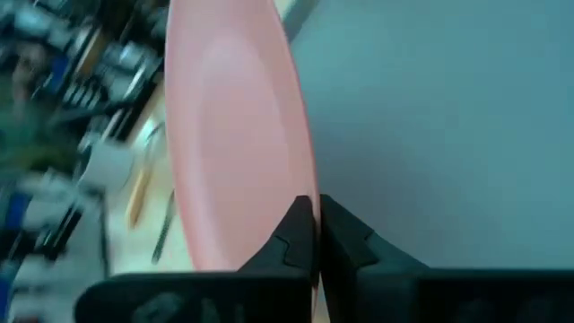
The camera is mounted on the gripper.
Query: I want the depth gap: how far behind pixel (125, 288) is pixel (413, 109)? I need it in centimetres. Leave out the unit.
Result: 19.0
Query: Next, the distance between pixel (125, 288) and pixel (532, 82). I need it in centimetres. Leave out the unit.
Result: 23.0
Query: Looking at this photo, is pixel (77, 143) or pixel (337, 112) farther from where the picture was taken?
Result: pixel (77, 143)
Query: What's the z-distance of pixel (160, 97) from the camera? I need it in centimetres. Leave out the unit.
Result: 60.5
Query: How far does pixel (532, 82) lie from the point of view of this shot? I need it in centimetres. Leave out the unit.
Result: 17.5
Query: How far off is pixel (294, 38) from whoever took this picture? I need it in centimetres. Leave out the unit.
Result: 35.4
Query: Distance, pixel (413, 109) to pixel (77, 143)? I need it in centimetres. Leave out the unit.
Result: 64.1
